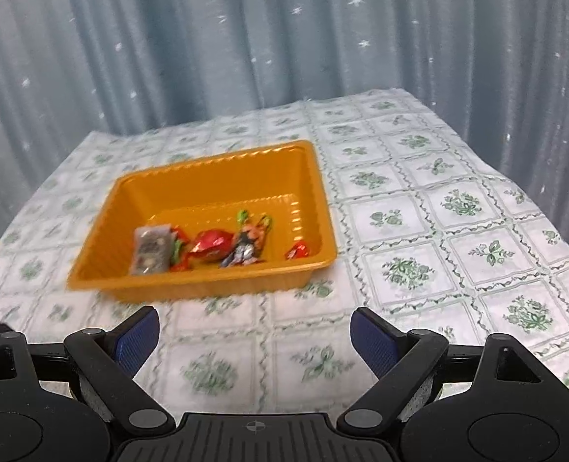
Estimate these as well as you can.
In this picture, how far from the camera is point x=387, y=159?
I'd say 0.533 meters.
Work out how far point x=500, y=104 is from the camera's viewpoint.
0.809 meters, roughly.
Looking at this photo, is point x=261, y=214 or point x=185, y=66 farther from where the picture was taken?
Point x=185, y=66, I'd say.
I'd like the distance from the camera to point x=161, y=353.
Estimated at 0.328 meters.
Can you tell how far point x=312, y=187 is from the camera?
It's 0.391 meters away.
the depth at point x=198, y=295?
Looks like 0.371 meters.
